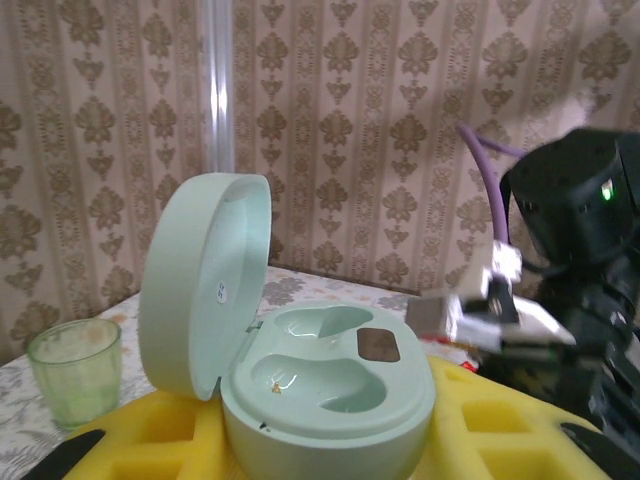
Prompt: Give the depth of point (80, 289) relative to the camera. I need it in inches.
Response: 23.6 inches

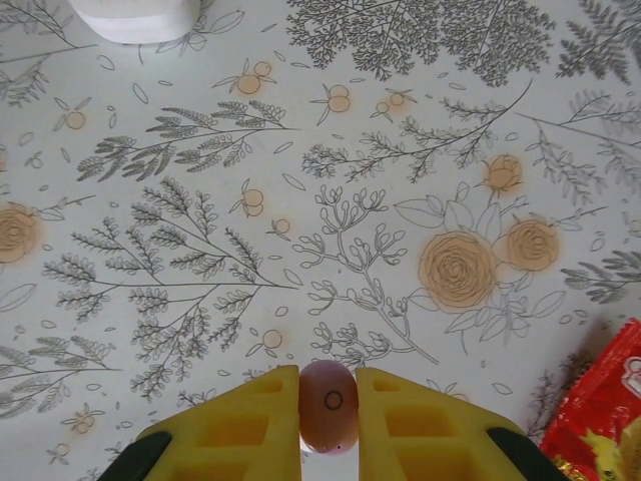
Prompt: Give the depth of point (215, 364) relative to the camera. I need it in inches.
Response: 7.3 inches

